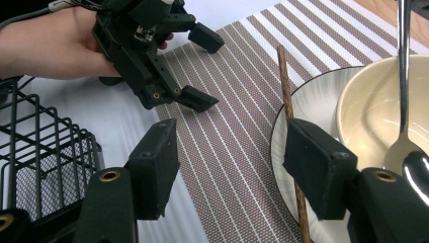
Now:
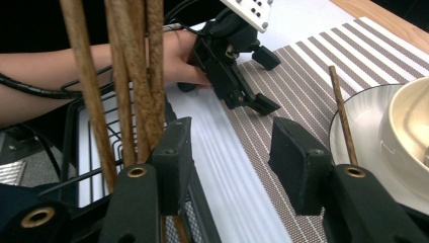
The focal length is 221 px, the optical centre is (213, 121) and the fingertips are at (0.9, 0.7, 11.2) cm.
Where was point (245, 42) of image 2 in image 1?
[153, 18]
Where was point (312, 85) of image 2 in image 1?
[261, 70]
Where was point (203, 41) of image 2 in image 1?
[99, 18]
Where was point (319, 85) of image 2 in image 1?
[270, 70]
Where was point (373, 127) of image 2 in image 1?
[327, 120]
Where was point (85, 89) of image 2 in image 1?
out of view
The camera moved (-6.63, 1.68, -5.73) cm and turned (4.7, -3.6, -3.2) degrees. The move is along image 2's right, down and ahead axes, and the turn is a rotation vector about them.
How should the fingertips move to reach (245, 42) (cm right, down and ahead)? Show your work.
In image 1: (153, 18)
Lens distortion: small
With the camera's turn undone = (153, 18) rotated by (-4.7, 3.6, 3.2) degrees = (174, 38)
Disparity in x = 174 − 245 = -71 px
Pixels from centre = 174 − 213 = -39 px
Depth = (focal length × move right − pixels from centre × move ahead) / disparity = (221 × (-6.63) − (-39) × (-5.73)) / (-71) = (-1465.23 − 223.47) / (-71) = -1688.7 / (-71) = 23.8 cm
Right of the camera = (x − centre x) × depth / focal length = (245 − 213) × 23.8 / 221 = 3.4 cm
Down from the camera = (y − centre y) × depth / focal length = (42 − 121) × 23.8 / 221 = -8.5 cm
Offset = (right, down, depth) − fingertips = (3.4, -8.5, 23.8) − (0.9, 0.7, 11.2) = (2.5, -9.2, 12.6) cm
Between the fingers? no
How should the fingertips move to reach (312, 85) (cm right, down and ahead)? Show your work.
In image 1: (261, 70)
Lens distortion: small
With the camera's turn undone = (261, 70) rotated by (-4.7, 3.6, 3.2) degrees = (277, 91)
Disparity in x = 277 − 312 = -35 px
Pixels from centre = 277 − 213 = 64 px
Depth = (focal length × move right − pixels from centre × move ahead) / disparity = (221 × (-6.63) − 64 × (-5.73)) / (-35) = (-1465.23 − (-366.72)) / (-35) = -1098.51 / (-35) = 31.4 cm
Right of the camera = (x − centre x) × depth / focal length = (312 − 213) × 31.4 / 221 = 14.1 cm
Down from the camera = (y − centre y) × depth / focal length = (85 − 121) × 31.4 / 221 = -5.1 cm
Offset = (right, down, depth) − fingertips = (14.1, -5.1, 31.4) − (0.9, 0.7, 11.2) = (13.2, -5.8, 20.2) cm
Between the fingers? no
